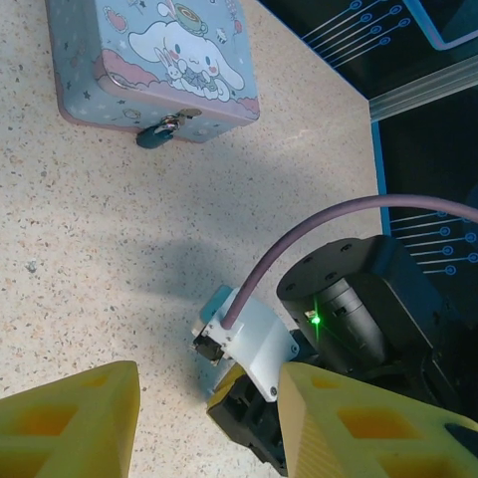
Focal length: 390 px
Query: If the image were cropped to keep only x < width / 2, would the part of the pale blue tin near (153, 60) be cut out?
Result: No.
Query: If this photo were rotated a quarter turn clockwise, which part would the padlock near (153, 134) end up in, top or bottom?
Result: Top.
Query: What sign is the padlock near (153, 134)'s horizontal offset from centre if rightward counts as positive, positive or negative?
Result: Negative.
